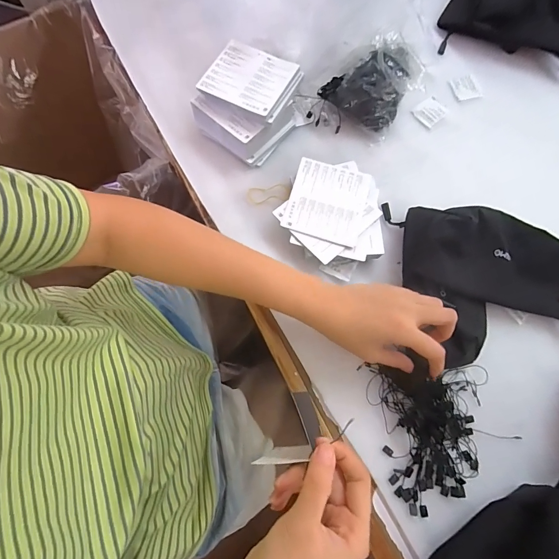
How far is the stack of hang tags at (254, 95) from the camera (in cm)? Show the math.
Edge pixels: (297, 63), (233, 154)
Actual size ~ 14.6 cm
Apparent size = sqrt((297 - 233)**2 + (154 - 63)**2) = 111 px
Focal length ~ 350 px
Depth = focal length * actual size / apparent size = 350 * 14.6 / 111 = 46.0 cm
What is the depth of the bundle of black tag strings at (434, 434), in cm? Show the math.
Edge pixels: (416, 353), (416, 517)
Actual size ~ 16.9 cm
Apparent size = 517 - 353 = 164 px
Depth = focal length * actual size / apparent size = 350 * 16.9 / 164 = 36.1 cm
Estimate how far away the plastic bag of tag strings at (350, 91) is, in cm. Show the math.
Edge pixels: (295, 126), (406, 42)
Actual size ~ 18.7 cm
Apparent size = sqrt((406 - 295)**2 + (126 - 42)**2) = 139 px
Depth = focal length * actual size / apparent size = 350 * 18.7 / 139 = 47.1 cm
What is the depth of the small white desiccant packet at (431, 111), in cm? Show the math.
Edge pixels: (419, 121), (439, 103)
Actual size ~ 4.0 cm
Apparent size = sqrt((439 - 419)**2 + (121 - 103)**2) = 27 px
Depth = focal length * actual size / apparent size = 350 * 4.0 / 27 = 51.9 cm
